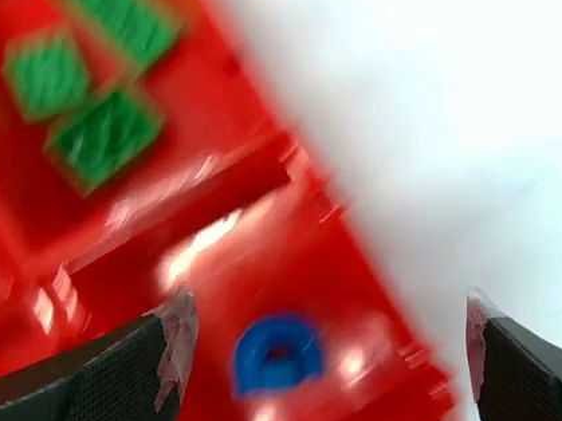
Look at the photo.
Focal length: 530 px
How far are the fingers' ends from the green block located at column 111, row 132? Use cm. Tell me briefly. Measured from the fingertips, the green block located at column 111, row 132 is 17.6 cm away.
